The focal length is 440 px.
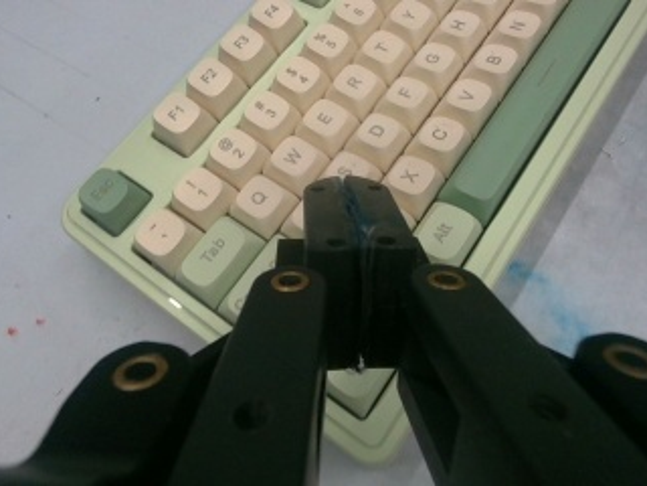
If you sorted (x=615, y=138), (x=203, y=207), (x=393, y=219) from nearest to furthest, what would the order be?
(x=393, y=219), (x=203, y=207), (x=615, y=138)

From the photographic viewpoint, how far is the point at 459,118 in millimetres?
152

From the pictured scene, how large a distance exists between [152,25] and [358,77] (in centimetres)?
14.5

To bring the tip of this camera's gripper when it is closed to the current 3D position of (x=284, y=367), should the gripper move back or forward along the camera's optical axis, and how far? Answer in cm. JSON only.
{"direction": "back", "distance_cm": 4.9}

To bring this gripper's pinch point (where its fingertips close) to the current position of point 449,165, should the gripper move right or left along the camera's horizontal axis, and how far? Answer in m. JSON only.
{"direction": "right", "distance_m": 0.038}

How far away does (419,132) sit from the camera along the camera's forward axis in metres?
0.15

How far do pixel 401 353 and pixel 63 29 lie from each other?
0.896 ft

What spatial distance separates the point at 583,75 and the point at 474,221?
0.256 ft

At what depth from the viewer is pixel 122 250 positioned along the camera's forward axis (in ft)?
0.49

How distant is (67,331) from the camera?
17.2 centimetres

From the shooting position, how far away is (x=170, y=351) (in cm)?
6.5

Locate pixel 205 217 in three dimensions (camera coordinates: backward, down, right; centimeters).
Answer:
(-14.7, -0.8, -4.0)

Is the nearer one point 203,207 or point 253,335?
point 253,335

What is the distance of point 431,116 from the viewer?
15.5cm

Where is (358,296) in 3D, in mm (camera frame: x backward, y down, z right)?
(-89, 11, 7)

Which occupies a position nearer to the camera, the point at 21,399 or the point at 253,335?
the point at 253,335

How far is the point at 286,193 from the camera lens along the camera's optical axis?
14.8 centimetres

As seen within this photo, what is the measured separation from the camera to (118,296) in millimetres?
175

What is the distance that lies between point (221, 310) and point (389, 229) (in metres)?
0.07

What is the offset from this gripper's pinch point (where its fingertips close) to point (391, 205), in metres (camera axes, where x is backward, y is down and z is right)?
(0.006, -0.004, 0.012)

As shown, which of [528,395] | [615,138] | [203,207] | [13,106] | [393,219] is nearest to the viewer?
[528,395]

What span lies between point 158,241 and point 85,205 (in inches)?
1.20

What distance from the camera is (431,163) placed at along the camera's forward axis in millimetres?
148

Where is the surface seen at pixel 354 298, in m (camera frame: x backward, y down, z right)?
(-0.088, 0.011, 0.006)

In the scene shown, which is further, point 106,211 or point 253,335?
point 106,211

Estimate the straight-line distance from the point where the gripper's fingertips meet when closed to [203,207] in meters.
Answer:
0.06

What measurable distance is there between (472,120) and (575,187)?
1.99 inches
